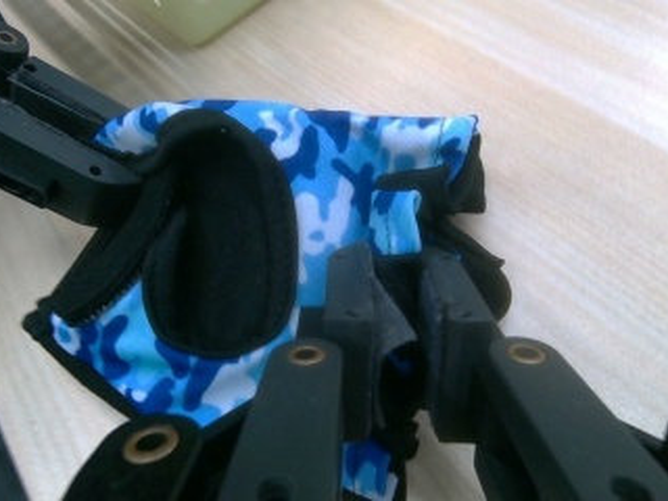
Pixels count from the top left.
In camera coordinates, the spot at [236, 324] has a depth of 3.7 inches.
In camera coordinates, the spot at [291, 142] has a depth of 3.7 inches.
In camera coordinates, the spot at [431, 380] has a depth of 3.0 inches.
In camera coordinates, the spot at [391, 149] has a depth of 3.7 inches.
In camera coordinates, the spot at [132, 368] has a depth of 3.9 inches.
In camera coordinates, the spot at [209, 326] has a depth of 4.0 inches.
